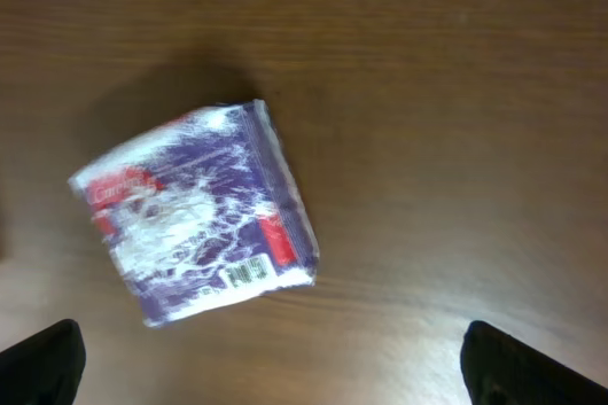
Sideways adjustment for the packet at (191,194)? (in centimetres) Answer in a sentence.
Compared with the fingertips, the packet at (191,194) sits off to the side by 4.7cm left.
Along the gripper's pointing direction, how far is the fingertip plane from the packet at (191,194)? (in centimetres) Answer in a sentence.
Along the gripper's pointing direction, the packet at (191,194) lies ahead of the fingertips by 13.5cm.
